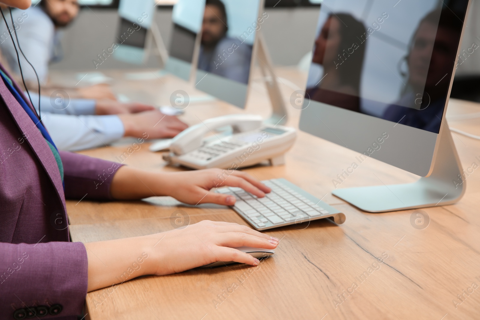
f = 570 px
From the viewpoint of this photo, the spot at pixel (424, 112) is 0.747 m away.
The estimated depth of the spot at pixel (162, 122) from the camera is 1.156 m.
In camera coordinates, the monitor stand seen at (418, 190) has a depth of 0.851 m.
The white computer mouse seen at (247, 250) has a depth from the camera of 0.653 m.
